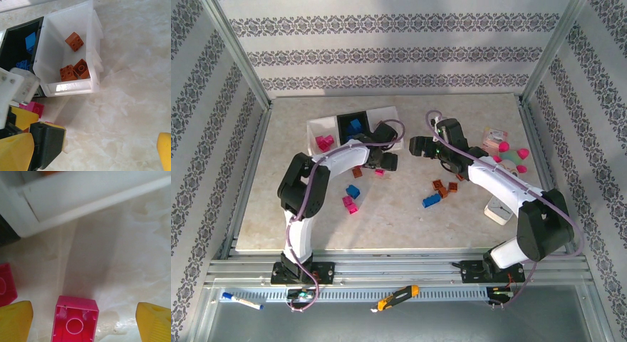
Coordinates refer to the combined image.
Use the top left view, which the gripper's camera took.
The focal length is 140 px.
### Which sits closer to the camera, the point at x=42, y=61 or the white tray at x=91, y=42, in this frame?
white tray at x=91, y=42

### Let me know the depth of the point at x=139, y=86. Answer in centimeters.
25.7

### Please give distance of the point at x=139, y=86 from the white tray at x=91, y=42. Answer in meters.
0.120

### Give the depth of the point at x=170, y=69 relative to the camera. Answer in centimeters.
24.4

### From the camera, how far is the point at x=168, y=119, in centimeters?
21.7

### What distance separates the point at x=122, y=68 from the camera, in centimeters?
28.5

